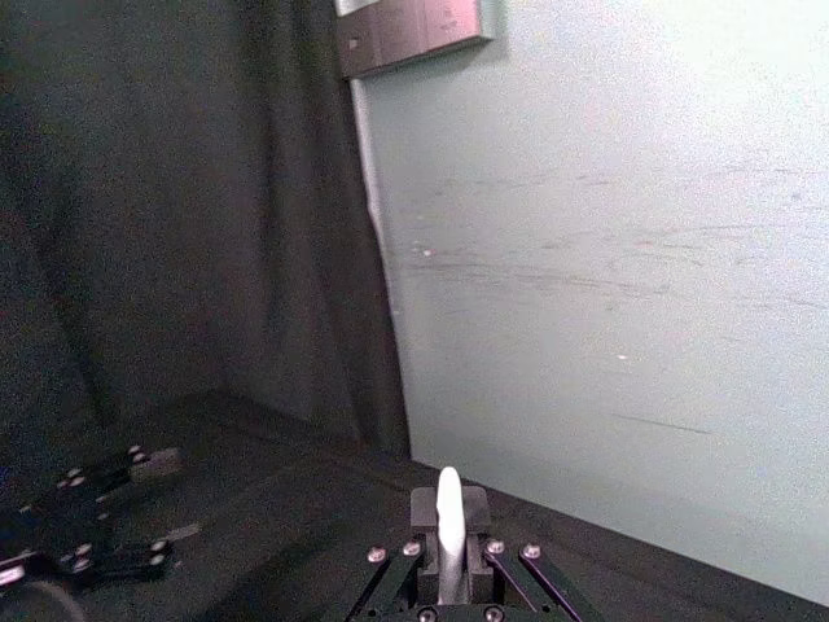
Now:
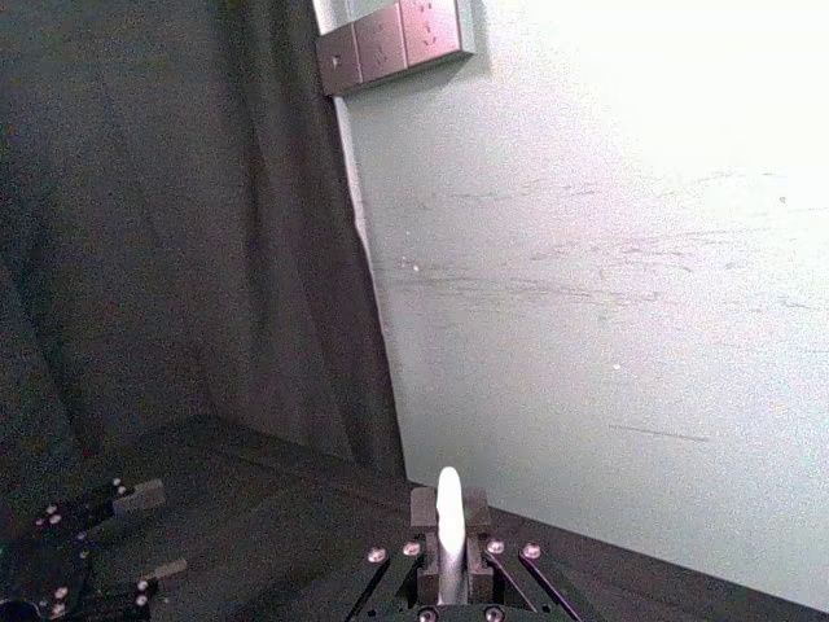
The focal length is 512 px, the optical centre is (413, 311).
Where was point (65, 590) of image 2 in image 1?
[87, 547]
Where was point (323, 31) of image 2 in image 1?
[342, 12]
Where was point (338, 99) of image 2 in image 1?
[355, 81]
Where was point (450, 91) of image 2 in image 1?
[467, 76]
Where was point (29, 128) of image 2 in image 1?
[52, 104]
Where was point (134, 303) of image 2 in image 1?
[150, 279]
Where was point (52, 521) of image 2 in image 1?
[73, 483]
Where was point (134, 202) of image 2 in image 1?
[152, 179]
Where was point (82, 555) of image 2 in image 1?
[102, 515]
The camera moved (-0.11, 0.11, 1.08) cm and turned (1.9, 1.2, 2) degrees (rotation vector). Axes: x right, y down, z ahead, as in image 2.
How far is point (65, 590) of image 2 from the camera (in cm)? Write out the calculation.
Same point in image 1: (87, 547)
Lens distortion: small
With the camera's turn undone = (87, 547) rotated by (-1.9, -1.2, -2) degrees = (75, 583)
Parallax in x = 75 - 65 = 10 px
Pixels from centre = 75 - 413 = -338 px
Depth = (focal length * move right - pixels from centre * move ahead) / parallax = (512 * (-0.11) - (-338) * 1.08) / 10 = (-56.32 - (-365.04)) / 10 = 308.72 / 10 = 30.9 cm
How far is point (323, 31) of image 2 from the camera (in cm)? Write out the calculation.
Same point in image 1: (342, 12)
Lens distortion: small
With the camera's turn undone = (342, 12) rotated by (-1.9, -1.2, -2) degrees = (322, 36)
Parallax in y = 36 - 31 = 5 px, too small to triangulate
Depth by eye ≈ 80.7 cm
